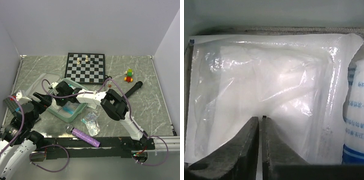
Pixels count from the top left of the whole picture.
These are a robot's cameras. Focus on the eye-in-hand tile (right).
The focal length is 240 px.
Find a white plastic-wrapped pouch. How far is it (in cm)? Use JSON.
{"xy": [264, 79], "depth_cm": 14.4}
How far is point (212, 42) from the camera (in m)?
0.154
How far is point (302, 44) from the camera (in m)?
0.140
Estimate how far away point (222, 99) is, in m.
0.151
